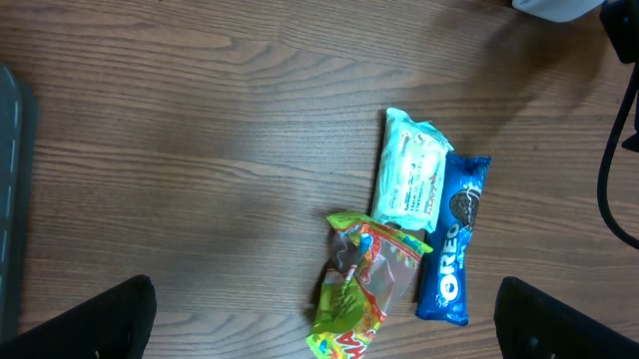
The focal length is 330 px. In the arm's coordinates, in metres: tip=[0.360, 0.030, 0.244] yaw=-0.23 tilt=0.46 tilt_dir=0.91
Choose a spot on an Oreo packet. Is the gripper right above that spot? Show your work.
Oreo packet: at (442, 295)
Spot straight below the gripper: (270, 203)
Offset right in the picture ~ 0.185 m
Offset up in the picture ~ -0.101 m
Picture right, in the arm's axes = (cos(yaw), sin(yaw)) = (cos(-0.23), sin(-0.23)) = (0.974, -0.228)
Picture up, in the arm's axes = (-sin(yaw), cos(yaw)) = (0.228, 0.974)
Move = offset right * picture right + offset up * picture up = 0.185 * (0.974, -0.228) + (-0.101) * (0.228, 0.974) = (0.157, -0.141) m
Target = tip + move = (0.360, 0.030) + (0.157, -0.141) = (0.517, -0.111) m
Length of the move = sqrt(0.157**2 + (-0.141)**2) = 0.211 m
Lined up (within 0.02 m)? 0.211 >= 0.02, so no
